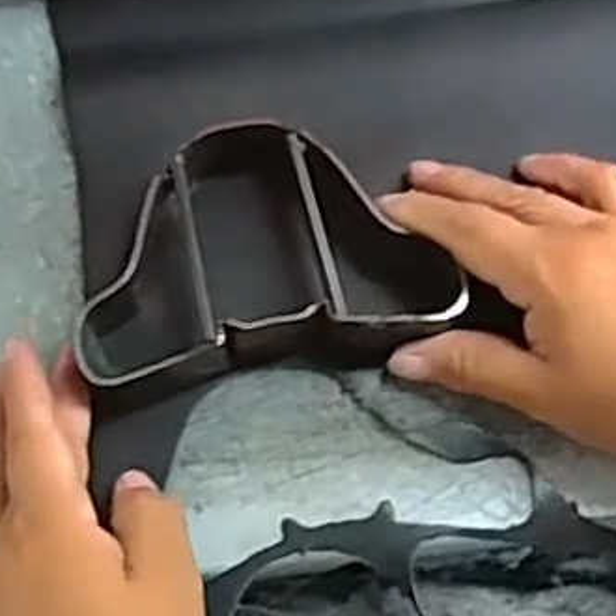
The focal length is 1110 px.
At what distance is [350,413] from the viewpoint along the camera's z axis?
419 millimetres

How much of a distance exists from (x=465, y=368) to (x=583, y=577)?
103mm

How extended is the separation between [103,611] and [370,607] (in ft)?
0.36

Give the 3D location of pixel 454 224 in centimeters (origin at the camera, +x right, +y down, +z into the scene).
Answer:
(5.2, -3.0, 39.5)

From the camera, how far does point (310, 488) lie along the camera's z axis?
408 mm

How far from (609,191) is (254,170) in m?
0.14

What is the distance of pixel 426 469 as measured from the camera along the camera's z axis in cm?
41.0

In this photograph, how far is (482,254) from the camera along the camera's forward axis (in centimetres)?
38.7

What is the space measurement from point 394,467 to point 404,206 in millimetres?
97

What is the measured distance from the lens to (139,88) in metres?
0.47

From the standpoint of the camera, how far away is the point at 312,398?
0.42 m

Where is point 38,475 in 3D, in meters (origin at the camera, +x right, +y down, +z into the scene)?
(-0.089, 0.055, 0.364)

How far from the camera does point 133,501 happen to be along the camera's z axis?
381 mm

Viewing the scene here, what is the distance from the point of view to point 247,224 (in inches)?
17.51

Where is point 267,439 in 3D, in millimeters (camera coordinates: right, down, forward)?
(-15, 49, 416)

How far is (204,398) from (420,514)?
0.09 metres

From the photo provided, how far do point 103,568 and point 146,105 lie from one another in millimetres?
210

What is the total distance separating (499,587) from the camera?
0.43 meters
